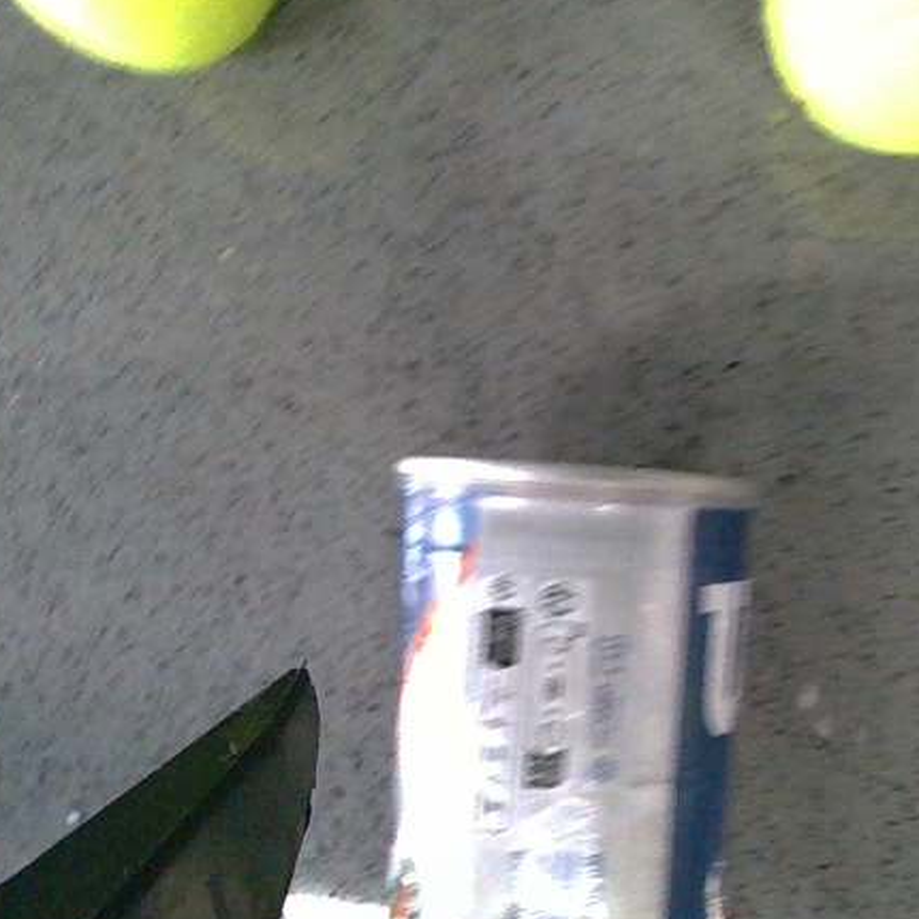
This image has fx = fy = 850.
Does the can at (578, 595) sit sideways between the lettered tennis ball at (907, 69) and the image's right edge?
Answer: No.
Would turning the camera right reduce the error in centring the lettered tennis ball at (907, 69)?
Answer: Yes.
